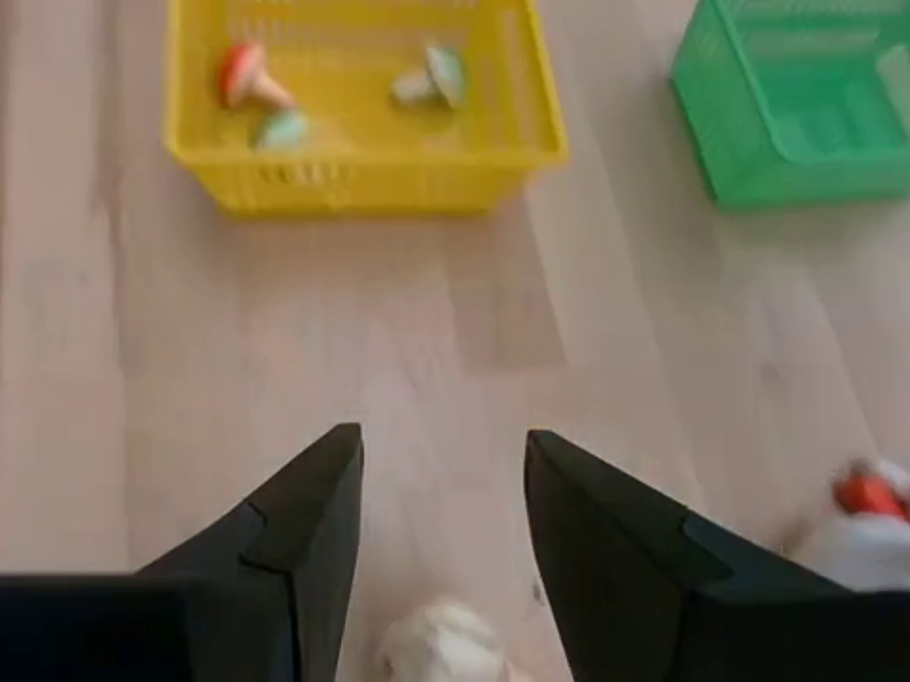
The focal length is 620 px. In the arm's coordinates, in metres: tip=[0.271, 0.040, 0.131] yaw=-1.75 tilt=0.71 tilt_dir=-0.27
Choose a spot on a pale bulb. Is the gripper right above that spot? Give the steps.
Pale bulb: at (442, 643)
Going straight down, the gripper lands at: (391, 516)
Error right in the picture ≈ 0.014 m
Error up in the picture ≈ -0.042 m
Picture right, in the arm's axes = (cos(yaw), sin(yaw)) = (cos(-1.75), sin(-1.75)) = (-0.178, -0.984)
Picture up, in the arm's axes = (-sin(yaw), cos(yaw)) = (0.984, -0.178)
Move = error right * picture right + error up * picture up = 0.014 * (-0.178, -0.984) + (-0.042) * (0.984, -0.178) = (-0.044, -0.006) m
Goal = tip + move = (0.271, 0.040) + (-0.044, -0.006) = (0.227, 0.034) m
Distance to move = sqrt((-0.044)^2 + (-0.006)^2) = 0.044 m
Lined up (within 0.02 m)? 0.044 >= 0.02, so no
